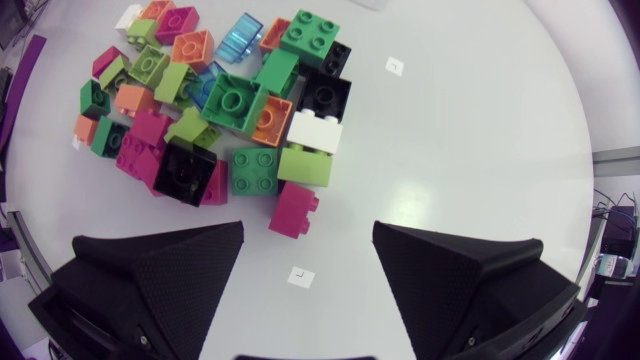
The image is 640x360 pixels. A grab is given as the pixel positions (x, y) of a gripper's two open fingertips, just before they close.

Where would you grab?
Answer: [[265, 164], [338, 184]]

